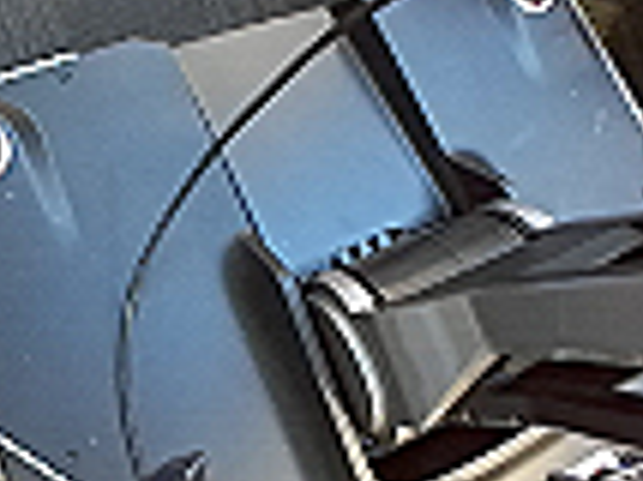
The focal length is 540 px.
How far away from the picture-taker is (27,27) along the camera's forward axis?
0.64 metres

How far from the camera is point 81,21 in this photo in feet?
2.17

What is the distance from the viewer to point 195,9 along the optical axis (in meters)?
0.71

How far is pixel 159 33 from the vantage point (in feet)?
2.29
